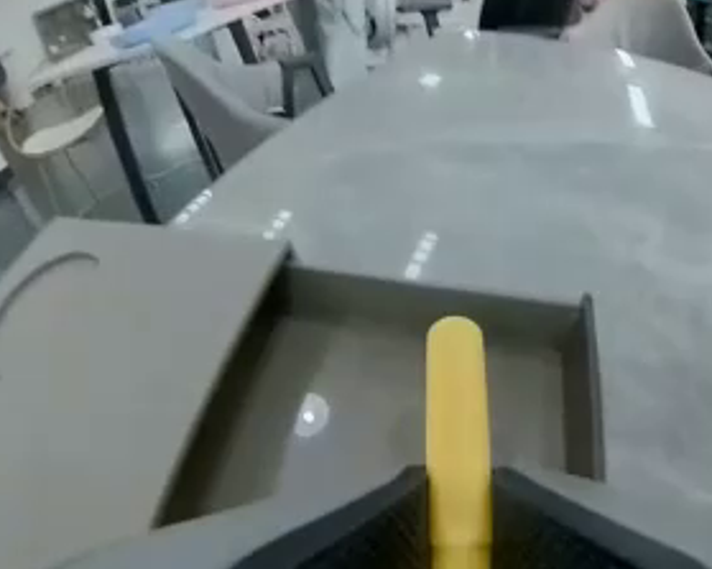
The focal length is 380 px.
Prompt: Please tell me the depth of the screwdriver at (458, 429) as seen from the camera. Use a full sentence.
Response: The screwdriver at (458, 429) sits 98 mm from the camera.

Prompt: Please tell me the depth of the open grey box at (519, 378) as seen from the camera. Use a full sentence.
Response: The open grey box at (519, 378) sits 158 mm from the camera.

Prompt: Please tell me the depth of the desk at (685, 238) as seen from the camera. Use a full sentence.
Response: The desk at (685, 238) sits 204 mm from the camera.

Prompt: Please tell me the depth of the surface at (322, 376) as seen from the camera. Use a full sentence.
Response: The surface at (322, 376) sits 182 mm from the camera.

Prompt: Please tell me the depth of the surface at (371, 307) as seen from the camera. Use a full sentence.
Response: The surface at (371, 307) sits 186 mm from the camera.

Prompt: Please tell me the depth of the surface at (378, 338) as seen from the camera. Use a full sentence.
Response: The surface at (378, 338) sits 189 mm from the camera.

